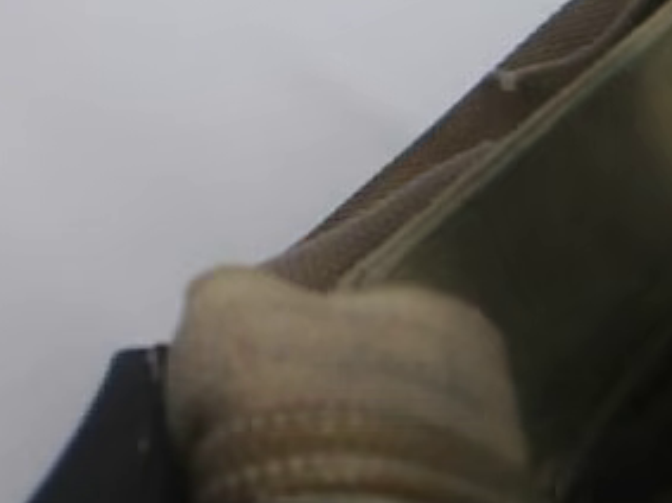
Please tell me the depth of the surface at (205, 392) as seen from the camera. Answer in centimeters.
10.5
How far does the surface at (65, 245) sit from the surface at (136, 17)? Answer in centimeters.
12.0
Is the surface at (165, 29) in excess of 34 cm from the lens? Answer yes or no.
Yes
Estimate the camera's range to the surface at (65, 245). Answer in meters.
0.390
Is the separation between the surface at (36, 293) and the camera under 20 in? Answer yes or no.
Yes
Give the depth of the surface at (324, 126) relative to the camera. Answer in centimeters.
43.8
